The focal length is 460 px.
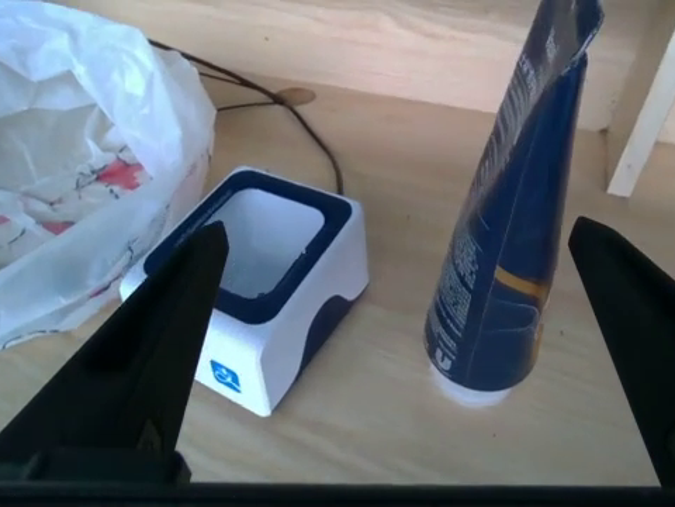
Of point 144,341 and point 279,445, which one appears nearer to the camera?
point 144,341

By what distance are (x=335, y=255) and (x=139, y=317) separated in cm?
16.0

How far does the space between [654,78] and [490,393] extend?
0.796 feet

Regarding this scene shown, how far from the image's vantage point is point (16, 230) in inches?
14.51

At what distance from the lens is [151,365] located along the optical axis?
81mm

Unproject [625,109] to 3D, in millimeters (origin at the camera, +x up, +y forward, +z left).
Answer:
(120, 366, -238)

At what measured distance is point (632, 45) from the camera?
14.25 inches

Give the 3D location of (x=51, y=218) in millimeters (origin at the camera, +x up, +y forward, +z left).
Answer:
(27, 377, 225)

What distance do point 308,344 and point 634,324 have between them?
0.587 feet

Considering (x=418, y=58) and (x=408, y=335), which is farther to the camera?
(x=418, y=58)

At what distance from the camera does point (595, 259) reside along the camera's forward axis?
0.104 m

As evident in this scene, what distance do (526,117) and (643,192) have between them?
1.013 feet

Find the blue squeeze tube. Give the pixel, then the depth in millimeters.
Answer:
[511,211], 134 millimeters

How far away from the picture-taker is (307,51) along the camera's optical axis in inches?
20.24

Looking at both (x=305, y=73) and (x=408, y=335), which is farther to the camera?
(x=305, y=73)

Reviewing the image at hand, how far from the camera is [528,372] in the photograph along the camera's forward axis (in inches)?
8.15

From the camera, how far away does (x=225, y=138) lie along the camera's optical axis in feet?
1.535

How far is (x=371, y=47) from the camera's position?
1.556 ft
